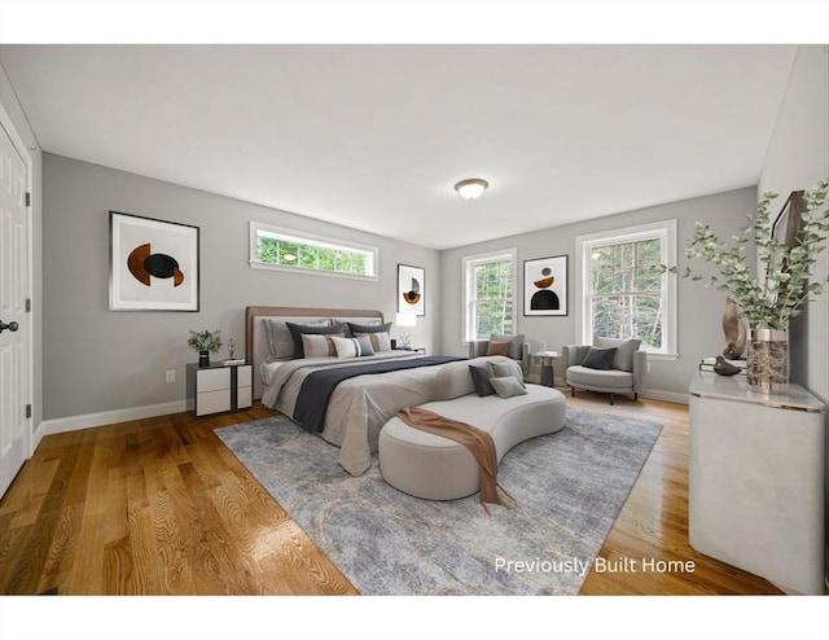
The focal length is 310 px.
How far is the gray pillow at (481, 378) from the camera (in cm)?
272.1
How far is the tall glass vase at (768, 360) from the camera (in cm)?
141.3
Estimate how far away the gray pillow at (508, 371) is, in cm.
285.4
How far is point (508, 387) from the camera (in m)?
2.686
